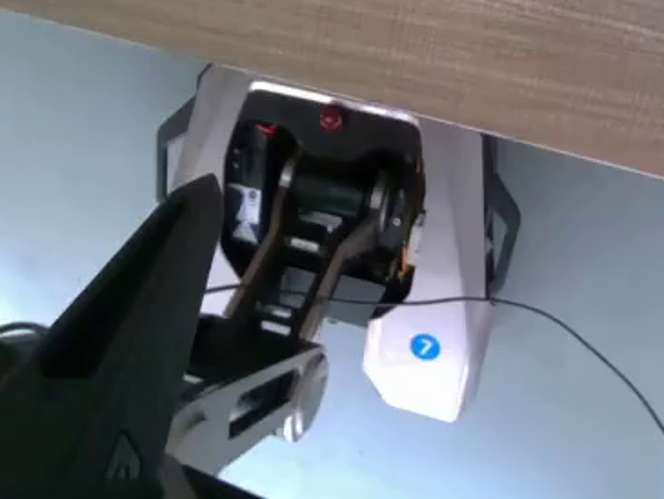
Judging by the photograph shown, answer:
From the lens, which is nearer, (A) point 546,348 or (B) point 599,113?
(B) point 599,113

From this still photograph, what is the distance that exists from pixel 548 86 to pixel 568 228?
32.11 inches

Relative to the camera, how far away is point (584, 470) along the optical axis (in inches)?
45.10

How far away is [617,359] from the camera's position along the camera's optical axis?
1.060 metres

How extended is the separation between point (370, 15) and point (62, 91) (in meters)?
1.141

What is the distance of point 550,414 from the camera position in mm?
1131

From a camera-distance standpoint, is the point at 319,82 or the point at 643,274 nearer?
the point at 319,82

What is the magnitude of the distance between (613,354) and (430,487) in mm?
486

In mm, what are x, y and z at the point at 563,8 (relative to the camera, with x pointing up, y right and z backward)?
(110, 106, -255)

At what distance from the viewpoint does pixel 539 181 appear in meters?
1.010

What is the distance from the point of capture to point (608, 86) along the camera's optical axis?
26.0 centimetres

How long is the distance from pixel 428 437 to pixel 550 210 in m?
0.536

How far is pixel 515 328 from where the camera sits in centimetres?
109.8

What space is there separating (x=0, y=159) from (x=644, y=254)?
52.55 inches

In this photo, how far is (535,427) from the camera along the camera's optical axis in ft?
3.767

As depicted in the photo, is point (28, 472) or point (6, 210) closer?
point (28, 472)

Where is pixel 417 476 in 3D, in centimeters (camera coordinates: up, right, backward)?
(-48.0, 18.6, -126.7)

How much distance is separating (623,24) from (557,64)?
1.30 inches

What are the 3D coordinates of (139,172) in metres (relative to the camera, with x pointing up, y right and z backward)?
(0.161, -0.389, -1.269)

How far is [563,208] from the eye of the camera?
1011mm

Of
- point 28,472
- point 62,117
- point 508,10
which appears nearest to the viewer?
point 28,472

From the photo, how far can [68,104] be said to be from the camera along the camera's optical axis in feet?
4.156

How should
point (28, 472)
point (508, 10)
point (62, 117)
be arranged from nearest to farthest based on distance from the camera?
point (28, 472)
point (508, 10)
point (62, 117)
